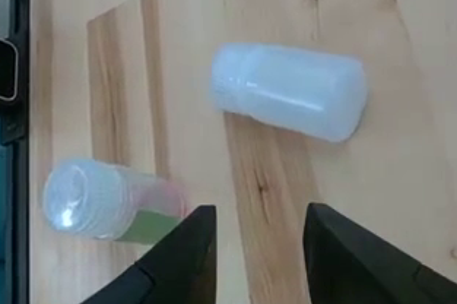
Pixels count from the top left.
| the white bottle @ column 297, row 88 length estimate | 0.06 m |
| width of the white bottle @ column 297, row 88 in scene | 0.03 m |
| camera-to-white bottle @ column 297, row 88 distance | 0.18 m |
